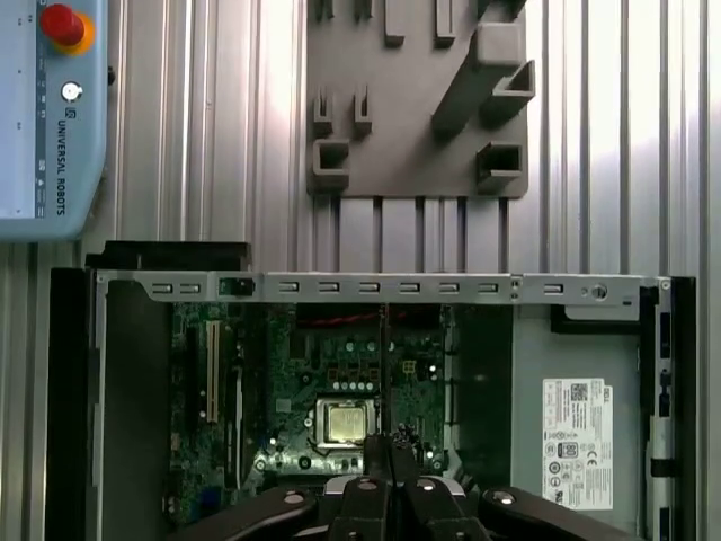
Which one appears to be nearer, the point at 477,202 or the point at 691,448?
the point at 691,448

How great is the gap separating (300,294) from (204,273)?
0.174 feet

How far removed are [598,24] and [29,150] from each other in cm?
53.4

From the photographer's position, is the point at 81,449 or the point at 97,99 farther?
the point at 97,99

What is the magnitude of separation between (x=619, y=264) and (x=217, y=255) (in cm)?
36.9

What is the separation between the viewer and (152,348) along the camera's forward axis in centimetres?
35.5

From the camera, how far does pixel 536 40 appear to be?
427 millimetres

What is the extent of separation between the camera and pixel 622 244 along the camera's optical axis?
0.426 metres

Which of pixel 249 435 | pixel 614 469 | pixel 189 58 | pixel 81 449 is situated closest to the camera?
pixel 81 449

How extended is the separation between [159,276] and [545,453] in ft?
0.797

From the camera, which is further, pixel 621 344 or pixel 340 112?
pixel 340 112

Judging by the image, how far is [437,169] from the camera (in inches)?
16.37

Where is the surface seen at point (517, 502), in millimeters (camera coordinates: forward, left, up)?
(107, -38, -54)

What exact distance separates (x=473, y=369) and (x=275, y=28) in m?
0.355

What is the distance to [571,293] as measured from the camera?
0.250m

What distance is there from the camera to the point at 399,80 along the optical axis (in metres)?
0.415

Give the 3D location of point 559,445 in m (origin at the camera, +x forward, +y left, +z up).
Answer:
(0.262, -0.119, -0.100)

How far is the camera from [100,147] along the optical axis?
1.216ft

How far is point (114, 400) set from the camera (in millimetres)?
264

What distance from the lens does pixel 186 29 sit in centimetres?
41.5

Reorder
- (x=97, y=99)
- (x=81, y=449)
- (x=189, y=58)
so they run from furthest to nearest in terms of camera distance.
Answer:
(x=189, y=58), (x=97, y=99), (x=81, y=449)

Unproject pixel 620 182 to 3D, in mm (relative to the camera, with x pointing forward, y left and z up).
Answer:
(427, -252, 91)

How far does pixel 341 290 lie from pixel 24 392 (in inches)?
13.82
